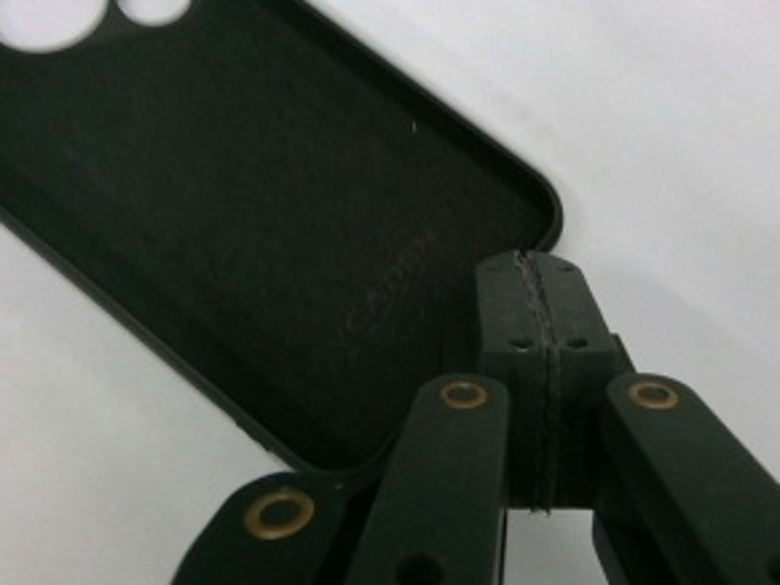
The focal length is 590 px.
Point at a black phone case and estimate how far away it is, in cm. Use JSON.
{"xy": [255, 191], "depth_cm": 13.1}
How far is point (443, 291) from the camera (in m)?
0.128
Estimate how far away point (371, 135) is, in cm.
13.7
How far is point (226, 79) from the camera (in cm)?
13.8
